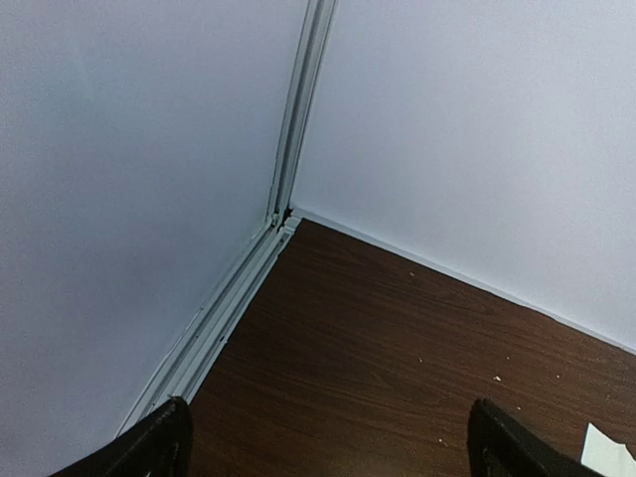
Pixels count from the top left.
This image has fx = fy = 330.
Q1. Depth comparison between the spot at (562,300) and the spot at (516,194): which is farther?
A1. spot at (562,300)

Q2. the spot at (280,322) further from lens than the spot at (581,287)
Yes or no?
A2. No

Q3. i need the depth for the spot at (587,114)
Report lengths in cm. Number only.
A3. 34.9

